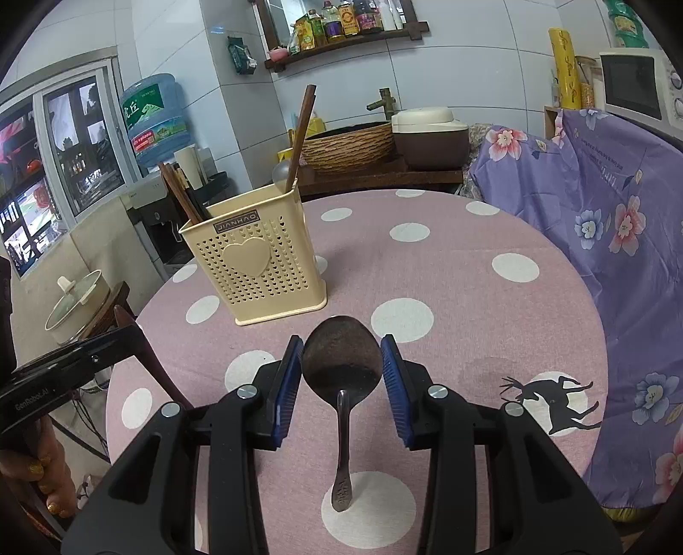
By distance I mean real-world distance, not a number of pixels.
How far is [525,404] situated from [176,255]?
128.0 centimetres

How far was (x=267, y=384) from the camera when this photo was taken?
0.281 ft

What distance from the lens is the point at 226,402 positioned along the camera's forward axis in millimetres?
71

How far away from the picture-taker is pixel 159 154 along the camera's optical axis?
2.543ft

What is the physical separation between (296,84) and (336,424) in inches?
53.73

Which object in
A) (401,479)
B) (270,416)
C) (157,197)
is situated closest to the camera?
(270,416)

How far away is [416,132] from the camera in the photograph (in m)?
0.629

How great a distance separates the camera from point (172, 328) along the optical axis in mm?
373

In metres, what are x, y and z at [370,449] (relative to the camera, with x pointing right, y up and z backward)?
(0.023, -0.142, -0.180)

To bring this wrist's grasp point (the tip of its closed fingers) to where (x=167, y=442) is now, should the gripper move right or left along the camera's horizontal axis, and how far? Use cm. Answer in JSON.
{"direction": "left", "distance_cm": 4.9}

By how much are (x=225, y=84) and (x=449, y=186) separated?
0.933m

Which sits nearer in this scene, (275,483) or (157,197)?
(275,483)

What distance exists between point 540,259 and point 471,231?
13.3cm

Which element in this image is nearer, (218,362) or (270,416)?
(270,416)

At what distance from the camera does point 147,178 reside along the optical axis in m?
0.768

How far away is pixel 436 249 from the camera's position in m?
0.385

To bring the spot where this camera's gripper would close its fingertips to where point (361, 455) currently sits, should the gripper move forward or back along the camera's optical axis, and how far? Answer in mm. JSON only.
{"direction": "forward", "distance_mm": 48}

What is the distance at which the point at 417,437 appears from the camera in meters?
0.064

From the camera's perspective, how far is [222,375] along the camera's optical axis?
275mm

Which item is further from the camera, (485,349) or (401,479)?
(485,349)

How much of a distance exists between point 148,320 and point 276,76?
4.101 ft

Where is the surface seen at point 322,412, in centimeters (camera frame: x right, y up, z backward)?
(-1.8, -12.6, -21.8)

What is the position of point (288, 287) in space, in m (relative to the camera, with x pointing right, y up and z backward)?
(-0.065, -0.014, -0.315)

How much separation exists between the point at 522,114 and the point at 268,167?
1.205 metres

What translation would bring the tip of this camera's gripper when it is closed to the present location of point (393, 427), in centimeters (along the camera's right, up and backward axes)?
(4.2, -9.1, -6.3)

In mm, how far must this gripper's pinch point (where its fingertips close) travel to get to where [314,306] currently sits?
210

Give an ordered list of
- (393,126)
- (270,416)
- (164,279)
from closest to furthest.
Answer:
(270,416), (393,126), (164,279)
